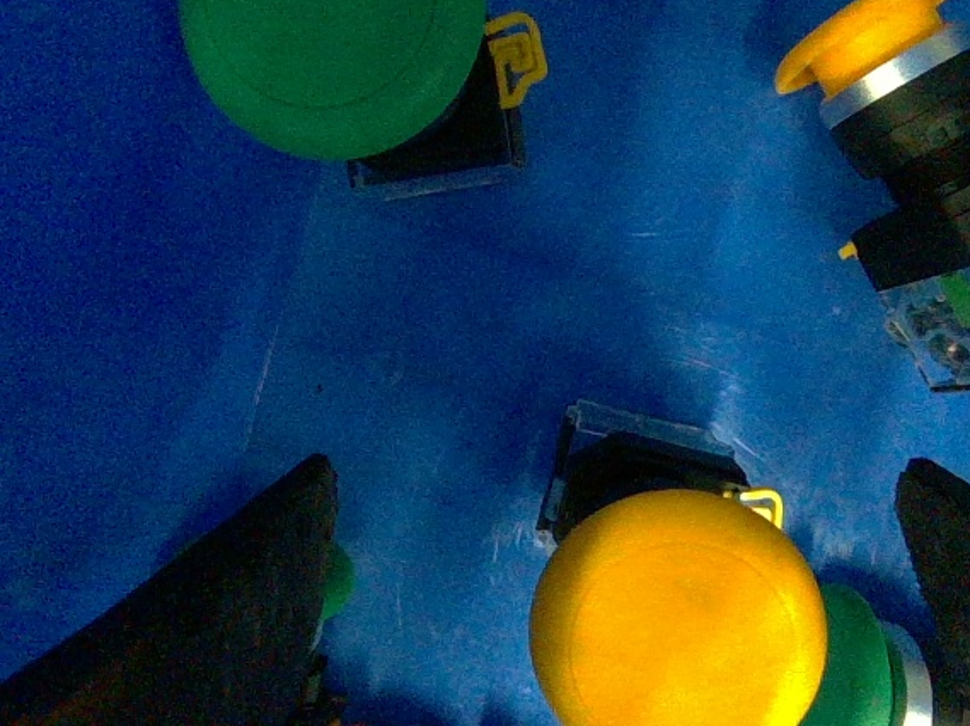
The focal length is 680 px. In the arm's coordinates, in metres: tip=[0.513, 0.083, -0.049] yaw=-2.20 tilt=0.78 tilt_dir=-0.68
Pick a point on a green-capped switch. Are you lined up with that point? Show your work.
Green-capped switch: pixel (333, 28)
Spot straight below the gripper: (574, 476)
Gap right in the image ≈ -0.039 m
Gap up in the image ≈ 0.053 m
Image right, in the arm's axes = (cos(yaw), sin(yaw)) = (cos(-2.20), sin(-2.20)) = (-0.589, -0.808)
Image up, in the arm's axes = (-sin(yaw), cos(yaw)) = (0.808, -0.589)
Move = gap right * image right + gap up * image up = -0.039 * (-0.589, -0.808) + 0.053 * (0.808, -0.589) = (0.066, 0.000) m
New position = tip + move = (0.513, 0.083) + (0.066, 0.000) = (0.579, 0.083) m
Distance to move = sqrt(0.066^2 + 0.000^2) = 0.066 m
Lined up (within 0.02 m)? 0.066 >= 0.02, so no
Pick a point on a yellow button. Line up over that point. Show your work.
Yellow button: pixel (677, 622)
Spot straight below the gripper: (574, 476)
Gap right in the image ≈ 0.007 m
Gap up in the image ≈ -0.018 m
Image right, in the arm's axes = (cos(yaw), sin(yaw)) = (cos(-2.20), sin(-2.20)) = (-0.589, -0.808)
Image up, in the arm's axes = (-sin(yaw), cos(yaw)) = (0.808, -0.589)
Move = gap right * image right + gap up * image up = 0.007 * (-0.589, -0.808) + (-0.018) * (0.808, -0.589) = (-0.019, 0.005) m
New position = tip + move = (0.513, 0.083) + (-0.019, 0.005) = (0.494, 0.088) m
Distance to move = sqrt((-0.019)^2 + 0.005^2) = 0.01965 m
Lined up before the move (within 0.02 m)? 0.01965 < 0.02, so yes
